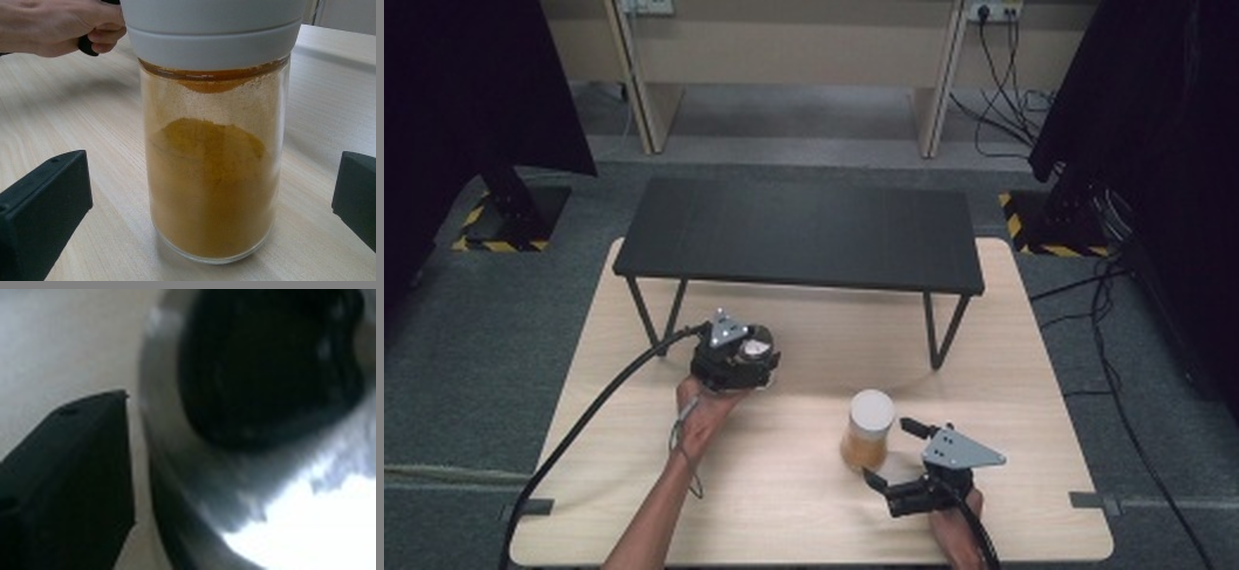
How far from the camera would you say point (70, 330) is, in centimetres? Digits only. 24.8
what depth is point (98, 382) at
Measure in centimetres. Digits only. 23.2
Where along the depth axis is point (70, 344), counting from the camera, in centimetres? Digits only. 24.4
